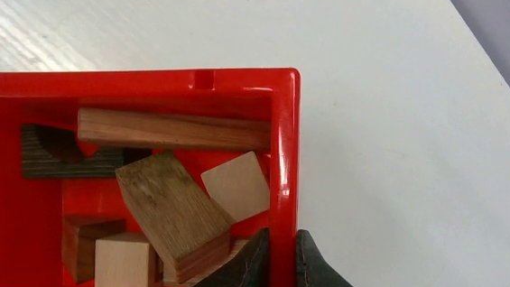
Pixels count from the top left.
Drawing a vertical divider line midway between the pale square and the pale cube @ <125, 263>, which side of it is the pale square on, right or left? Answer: right
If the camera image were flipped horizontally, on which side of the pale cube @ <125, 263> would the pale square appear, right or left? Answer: left
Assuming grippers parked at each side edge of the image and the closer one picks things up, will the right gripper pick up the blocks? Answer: no
